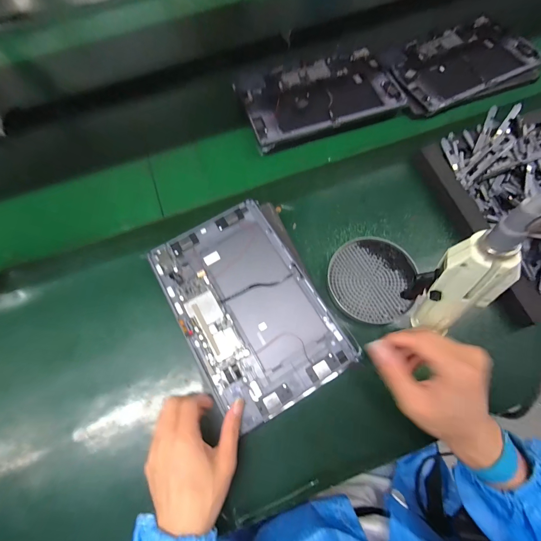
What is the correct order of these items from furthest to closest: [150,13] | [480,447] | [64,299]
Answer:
[150,13], [64,299], [480,447]

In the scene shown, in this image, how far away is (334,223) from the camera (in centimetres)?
40.7

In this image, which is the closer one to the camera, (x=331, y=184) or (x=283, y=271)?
(x=283, y=271)

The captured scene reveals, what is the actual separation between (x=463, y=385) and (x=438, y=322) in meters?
0.055

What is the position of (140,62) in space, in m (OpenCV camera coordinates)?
(-0.363, -0.581, 0.781)

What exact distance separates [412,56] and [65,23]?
0.800 m

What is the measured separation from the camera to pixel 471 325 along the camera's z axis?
36.0 centimetres

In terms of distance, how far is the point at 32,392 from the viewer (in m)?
0.354

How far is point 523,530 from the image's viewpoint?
236mm

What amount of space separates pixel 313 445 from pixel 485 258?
0.871 ft

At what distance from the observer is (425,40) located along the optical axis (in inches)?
20.45

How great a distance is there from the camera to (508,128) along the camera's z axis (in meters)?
0.403

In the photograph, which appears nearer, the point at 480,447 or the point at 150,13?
the point at 480,447

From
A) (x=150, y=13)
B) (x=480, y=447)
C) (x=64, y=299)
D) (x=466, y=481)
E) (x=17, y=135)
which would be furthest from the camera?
(x=150, y=13)

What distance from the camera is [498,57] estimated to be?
0.496 m

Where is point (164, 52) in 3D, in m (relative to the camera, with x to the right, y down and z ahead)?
(-0.298, -0.613, 0.788)

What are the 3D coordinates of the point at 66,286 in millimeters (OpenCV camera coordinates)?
(-286, 23, 392)

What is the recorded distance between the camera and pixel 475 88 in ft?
1.553

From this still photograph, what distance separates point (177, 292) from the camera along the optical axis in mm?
366

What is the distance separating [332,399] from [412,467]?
25.1 centimetres

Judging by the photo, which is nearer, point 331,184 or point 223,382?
point 223,382

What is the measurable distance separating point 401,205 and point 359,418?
11.70 inches

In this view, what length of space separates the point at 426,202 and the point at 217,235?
306 mm
